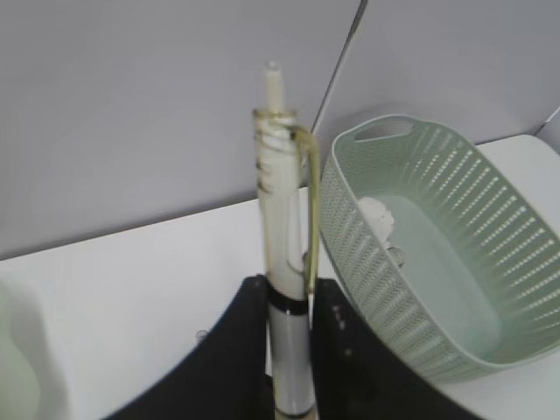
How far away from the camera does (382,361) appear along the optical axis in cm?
7.8

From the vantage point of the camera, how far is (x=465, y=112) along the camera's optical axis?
0.48 m

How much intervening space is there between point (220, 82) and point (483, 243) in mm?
282

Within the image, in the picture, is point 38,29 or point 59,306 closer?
point 38,29

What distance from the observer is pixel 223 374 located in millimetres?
73

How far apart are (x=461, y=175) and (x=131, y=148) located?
0.974 ft

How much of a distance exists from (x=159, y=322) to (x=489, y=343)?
0.27 metres

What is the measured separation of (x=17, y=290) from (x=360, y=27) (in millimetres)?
303

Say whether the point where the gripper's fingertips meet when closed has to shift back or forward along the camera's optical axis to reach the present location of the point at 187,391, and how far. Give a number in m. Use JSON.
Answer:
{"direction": "back", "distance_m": 0.052}

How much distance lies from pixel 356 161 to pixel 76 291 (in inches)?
10.07

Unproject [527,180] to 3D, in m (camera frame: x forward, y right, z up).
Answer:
(0.529, 0.300, 0.019)

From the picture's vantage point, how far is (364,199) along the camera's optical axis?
403 mm

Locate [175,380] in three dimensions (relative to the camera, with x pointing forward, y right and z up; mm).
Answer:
(72, -17, -30)

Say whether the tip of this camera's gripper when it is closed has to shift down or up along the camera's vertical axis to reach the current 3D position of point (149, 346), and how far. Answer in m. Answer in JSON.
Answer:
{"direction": "down", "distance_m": 0.072}

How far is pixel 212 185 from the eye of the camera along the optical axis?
37.8cm

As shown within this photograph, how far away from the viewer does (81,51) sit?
0.23 meters

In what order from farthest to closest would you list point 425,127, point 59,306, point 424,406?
1. point 425,127
2. point 59,306
3. point 424,406

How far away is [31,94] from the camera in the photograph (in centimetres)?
23.3

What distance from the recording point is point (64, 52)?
0.22 metres

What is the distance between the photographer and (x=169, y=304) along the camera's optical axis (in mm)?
321

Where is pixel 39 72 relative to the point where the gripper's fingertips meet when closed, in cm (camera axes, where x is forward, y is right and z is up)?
(10.4, -12.7, 9.6)

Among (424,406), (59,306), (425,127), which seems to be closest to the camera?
(424,406)

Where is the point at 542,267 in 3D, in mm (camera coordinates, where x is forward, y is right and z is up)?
(353, 213, -58)

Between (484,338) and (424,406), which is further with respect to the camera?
(484,338)

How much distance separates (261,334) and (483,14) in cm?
35.9

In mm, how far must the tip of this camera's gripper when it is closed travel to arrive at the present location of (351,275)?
230
